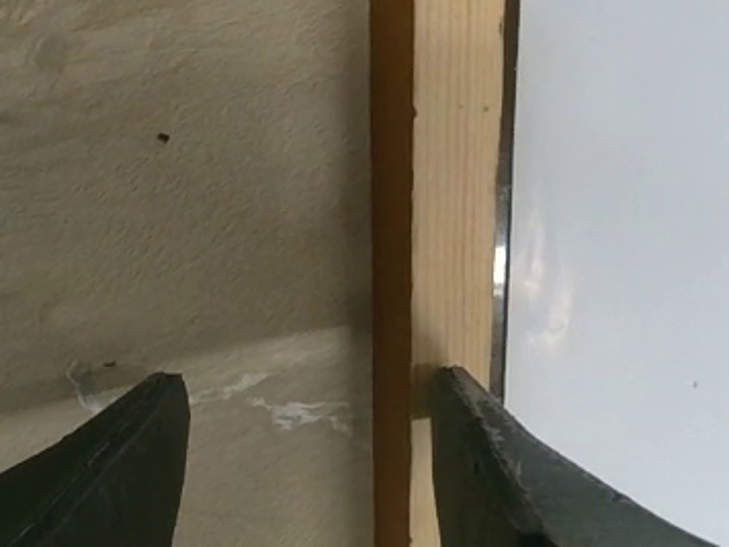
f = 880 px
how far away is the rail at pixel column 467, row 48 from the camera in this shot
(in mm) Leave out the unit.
129
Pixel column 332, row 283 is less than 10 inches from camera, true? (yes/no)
yes
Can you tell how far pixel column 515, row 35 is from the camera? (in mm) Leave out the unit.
152
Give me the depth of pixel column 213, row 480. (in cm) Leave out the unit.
16.9
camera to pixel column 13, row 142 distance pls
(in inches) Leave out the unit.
5.3
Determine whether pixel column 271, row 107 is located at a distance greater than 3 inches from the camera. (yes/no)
yes
